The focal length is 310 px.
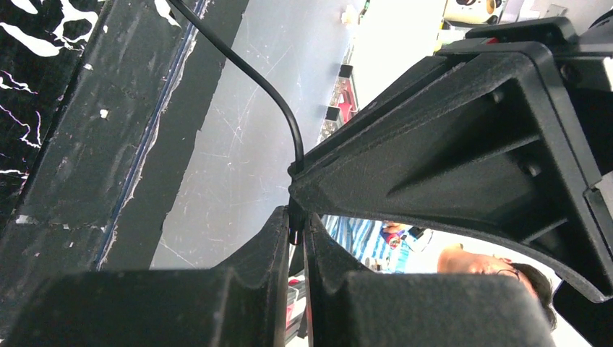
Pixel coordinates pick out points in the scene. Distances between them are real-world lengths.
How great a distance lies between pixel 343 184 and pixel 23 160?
17.4 centimetres

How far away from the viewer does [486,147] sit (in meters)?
0.100

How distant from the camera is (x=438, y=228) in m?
0.115

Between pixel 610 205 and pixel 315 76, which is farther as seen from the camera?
pixel 315 76

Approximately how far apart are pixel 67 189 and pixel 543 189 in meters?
0.247

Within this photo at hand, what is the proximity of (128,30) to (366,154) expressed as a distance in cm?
19.3

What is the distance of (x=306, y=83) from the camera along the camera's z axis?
0.536 metres

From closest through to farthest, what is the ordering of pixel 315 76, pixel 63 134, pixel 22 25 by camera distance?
1. pixel 22 25
2. pixel 63 134
3. pixel 315 76

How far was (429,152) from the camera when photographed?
0.352 ft

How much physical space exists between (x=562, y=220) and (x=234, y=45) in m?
0.303

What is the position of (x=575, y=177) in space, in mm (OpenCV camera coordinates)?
(83, 0, 93)

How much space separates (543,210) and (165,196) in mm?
265

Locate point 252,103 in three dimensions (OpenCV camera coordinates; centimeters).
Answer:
(-5.8, -8.8, 37.9)

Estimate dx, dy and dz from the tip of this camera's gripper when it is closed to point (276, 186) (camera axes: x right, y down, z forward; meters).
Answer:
(-0.037, -0.002, 0.364)

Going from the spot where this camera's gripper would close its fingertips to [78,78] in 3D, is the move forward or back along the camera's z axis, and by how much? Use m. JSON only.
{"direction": "forward", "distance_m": 0.035}

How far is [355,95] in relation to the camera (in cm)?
82.6

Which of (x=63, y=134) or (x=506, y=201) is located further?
(x=63, y=134)

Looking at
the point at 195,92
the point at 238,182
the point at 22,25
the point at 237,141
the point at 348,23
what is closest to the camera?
the point at 22,25

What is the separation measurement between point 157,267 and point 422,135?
0.884 ft

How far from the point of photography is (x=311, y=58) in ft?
1.728

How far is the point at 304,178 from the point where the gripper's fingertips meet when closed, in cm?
3.8

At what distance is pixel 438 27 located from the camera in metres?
2.454

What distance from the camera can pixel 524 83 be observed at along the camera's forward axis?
0.084 m

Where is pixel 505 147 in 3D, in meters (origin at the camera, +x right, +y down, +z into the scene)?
(0.063, -0.009, 0.095)

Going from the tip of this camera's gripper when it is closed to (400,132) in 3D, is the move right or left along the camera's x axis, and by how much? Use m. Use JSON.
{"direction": "right", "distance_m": 0.035}

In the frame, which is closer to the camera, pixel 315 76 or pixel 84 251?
pixel 84 251

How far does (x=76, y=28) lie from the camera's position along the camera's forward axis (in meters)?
0.176
